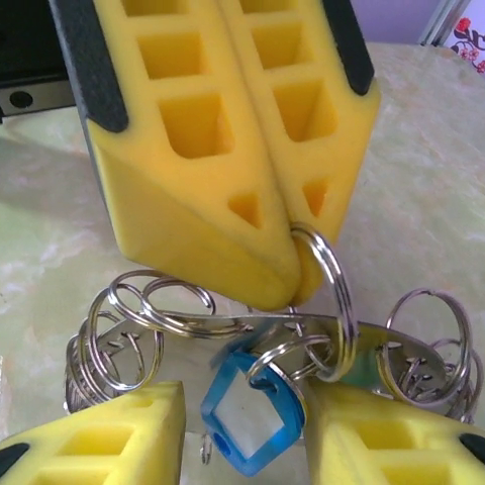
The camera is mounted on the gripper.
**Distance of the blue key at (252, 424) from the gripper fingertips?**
0.007 meters.

